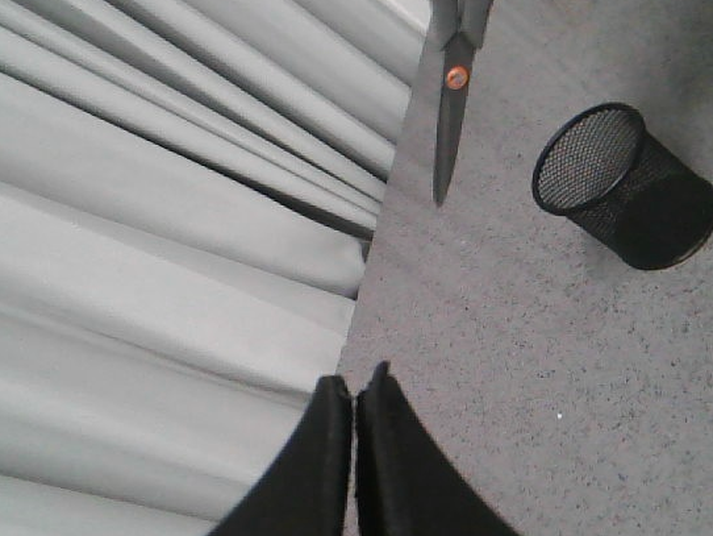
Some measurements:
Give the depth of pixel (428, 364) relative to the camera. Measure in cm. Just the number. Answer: 64.1
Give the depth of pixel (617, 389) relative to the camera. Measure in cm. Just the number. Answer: 45.8
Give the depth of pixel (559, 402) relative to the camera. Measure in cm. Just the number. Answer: 49.2
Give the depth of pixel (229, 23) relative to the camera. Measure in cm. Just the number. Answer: 83.6
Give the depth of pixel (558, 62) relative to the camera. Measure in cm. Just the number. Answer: 69.7
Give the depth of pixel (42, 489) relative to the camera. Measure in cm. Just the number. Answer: 57.3
